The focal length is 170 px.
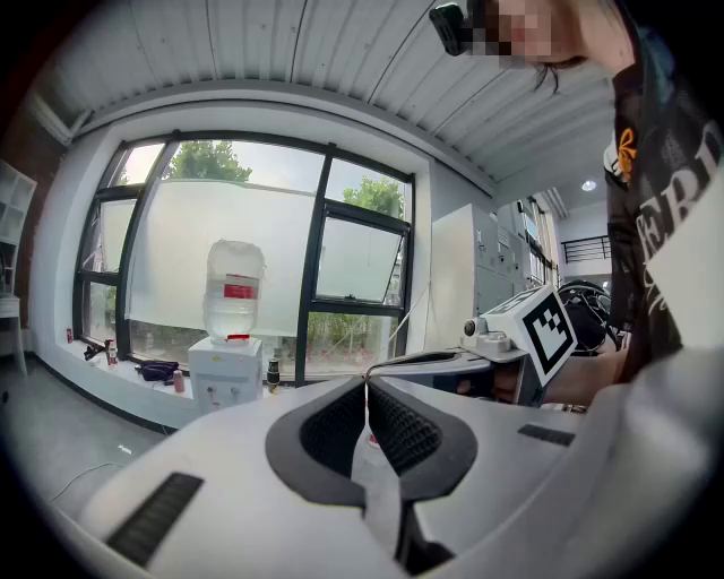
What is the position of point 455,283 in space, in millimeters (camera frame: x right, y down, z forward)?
(646, -58, 1136)

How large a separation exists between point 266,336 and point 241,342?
0.605m

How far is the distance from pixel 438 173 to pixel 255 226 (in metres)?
1.857

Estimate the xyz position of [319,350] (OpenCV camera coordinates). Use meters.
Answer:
(-0.389, 0.508, 1.406)

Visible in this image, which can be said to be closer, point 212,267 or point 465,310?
point 212,267

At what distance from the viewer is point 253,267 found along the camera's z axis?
718 millimetres

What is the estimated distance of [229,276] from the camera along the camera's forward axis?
620 mm

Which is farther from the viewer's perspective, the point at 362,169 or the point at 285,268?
the point at 362,169

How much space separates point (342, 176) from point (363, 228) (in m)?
0.581

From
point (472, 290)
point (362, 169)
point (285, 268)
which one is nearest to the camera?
point (472, 290)

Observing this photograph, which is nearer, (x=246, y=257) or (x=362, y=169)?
(x=246, y=257)

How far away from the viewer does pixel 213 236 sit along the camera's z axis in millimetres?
1088

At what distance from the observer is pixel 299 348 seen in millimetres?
1230

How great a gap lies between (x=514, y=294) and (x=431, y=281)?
75.9 centimetres

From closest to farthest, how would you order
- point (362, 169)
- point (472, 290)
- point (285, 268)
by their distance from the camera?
1. point (472, 290)
2. point (285, 268)
3. point (362, 169)

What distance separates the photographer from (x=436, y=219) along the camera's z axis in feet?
4.742

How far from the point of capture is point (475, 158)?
1.585 meters

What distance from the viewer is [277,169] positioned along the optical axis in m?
1.281

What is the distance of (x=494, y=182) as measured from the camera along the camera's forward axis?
1.855 metres

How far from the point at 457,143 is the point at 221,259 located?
7.986 feet

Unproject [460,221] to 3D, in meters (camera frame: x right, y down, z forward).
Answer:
(0.708, -0.519, 1.112)

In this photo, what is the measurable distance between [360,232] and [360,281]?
449 millimetres

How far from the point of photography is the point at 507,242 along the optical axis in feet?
3.910
